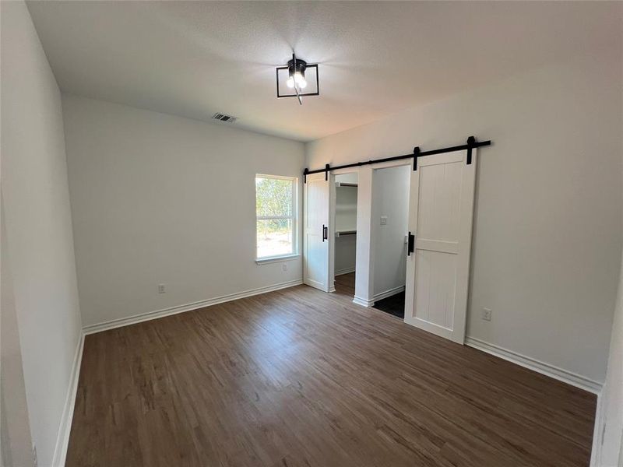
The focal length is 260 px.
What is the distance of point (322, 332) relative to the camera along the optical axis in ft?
9.89

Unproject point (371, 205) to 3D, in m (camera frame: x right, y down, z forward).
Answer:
(0.85, -0.40, 3.69)

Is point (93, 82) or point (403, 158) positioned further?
point (403, 158)

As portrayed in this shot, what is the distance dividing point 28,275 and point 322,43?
225cm

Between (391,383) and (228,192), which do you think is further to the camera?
(228,192)

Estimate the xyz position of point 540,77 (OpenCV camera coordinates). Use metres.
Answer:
(1.95, -1.33, 2.21)

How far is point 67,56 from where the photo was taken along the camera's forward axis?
2041mm

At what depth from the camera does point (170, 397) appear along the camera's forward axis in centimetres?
198

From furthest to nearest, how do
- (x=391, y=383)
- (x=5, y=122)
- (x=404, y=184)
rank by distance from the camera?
(x=404, y=184) → (x=391, y=383) → (x=5, y=122)

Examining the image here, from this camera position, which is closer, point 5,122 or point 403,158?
point 5,122

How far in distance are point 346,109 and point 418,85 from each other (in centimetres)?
87

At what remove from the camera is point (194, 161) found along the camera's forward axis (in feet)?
11.7

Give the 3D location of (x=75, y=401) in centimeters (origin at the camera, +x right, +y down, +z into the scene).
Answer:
(-175, 125, 192)

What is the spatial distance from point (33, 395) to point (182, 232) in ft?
8.46

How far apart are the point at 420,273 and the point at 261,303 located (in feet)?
7.54

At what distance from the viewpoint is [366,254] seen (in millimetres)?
3820

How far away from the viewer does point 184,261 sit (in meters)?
3.59

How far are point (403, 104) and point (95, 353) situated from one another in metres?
4.21

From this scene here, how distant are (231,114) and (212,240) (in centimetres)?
175

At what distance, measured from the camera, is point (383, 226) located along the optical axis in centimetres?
404

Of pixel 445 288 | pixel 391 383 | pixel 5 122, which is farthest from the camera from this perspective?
pixel 445 288

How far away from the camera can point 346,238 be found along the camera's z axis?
5910 mm

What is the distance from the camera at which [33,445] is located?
1021 millimetres
